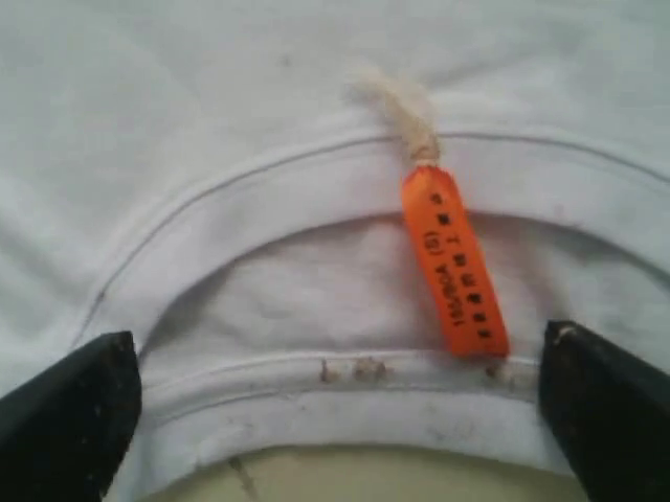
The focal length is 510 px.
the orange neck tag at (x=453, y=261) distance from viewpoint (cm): 11
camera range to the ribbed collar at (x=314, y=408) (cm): 13
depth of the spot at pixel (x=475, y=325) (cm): 11
